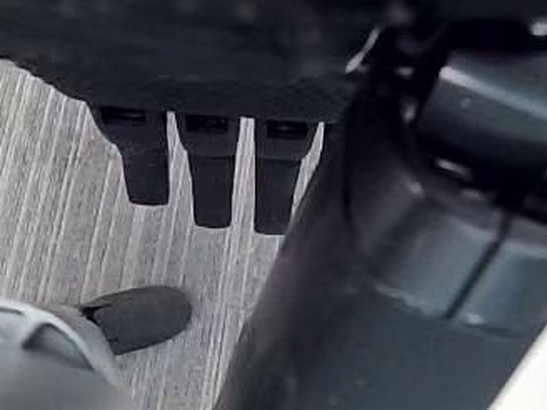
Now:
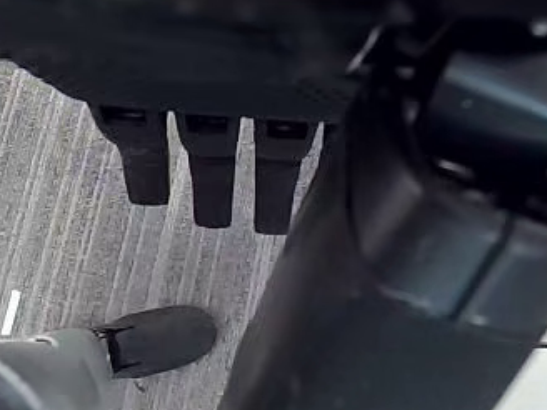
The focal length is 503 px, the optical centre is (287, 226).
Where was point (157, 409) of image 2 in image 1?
[136, 385]
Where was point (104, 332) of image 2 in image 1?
[82, 310]
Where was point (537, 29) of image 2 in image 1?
on the gripper
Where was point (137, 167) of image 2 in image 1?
on the gripper
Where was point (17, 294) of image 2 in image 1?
out of view
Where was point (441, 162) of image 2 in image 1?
on the gripper
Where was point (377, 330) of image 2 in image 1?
on the gripper
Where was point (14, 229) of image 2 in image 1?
out of view
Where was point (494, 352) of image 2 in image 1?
on the gripper
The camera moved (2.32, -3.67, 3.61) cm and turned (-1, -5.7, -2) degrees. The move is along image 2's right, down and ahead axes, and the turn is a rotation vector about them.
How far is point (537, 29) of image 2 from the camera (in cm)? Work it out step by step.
Match in image 1: it moves with the camera, so can't triangulate
Depth by eye ≈ 5.2 cm
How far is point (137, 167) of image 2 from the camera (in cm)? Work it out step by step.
Match in image 1: it moves with the camera, so can't triangulate
Depth by eye ≈ 14.5 cm
